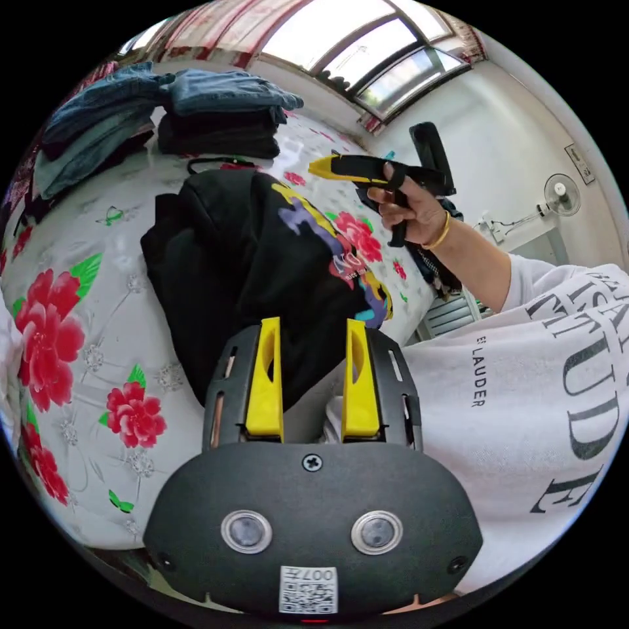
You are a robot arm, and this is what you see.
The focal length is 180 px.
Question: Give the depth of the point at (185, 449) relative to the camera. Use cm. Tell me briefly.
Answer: The point at (185, 449) has a depth from the camera of 15.3 cm.

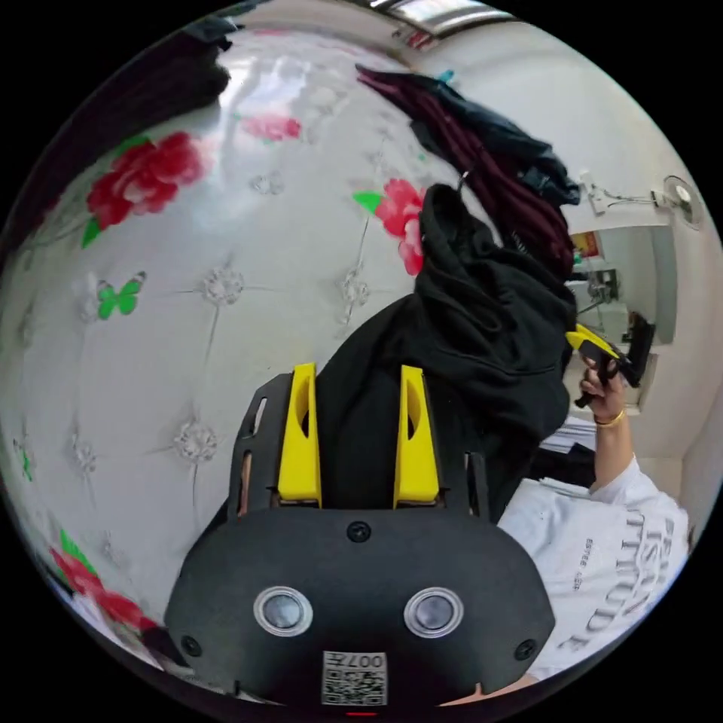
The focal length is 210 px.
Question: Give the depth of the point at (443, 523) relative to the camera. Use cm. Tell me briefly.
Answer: The point at (443, 523) has a depth from the camera of 4.6 cm.

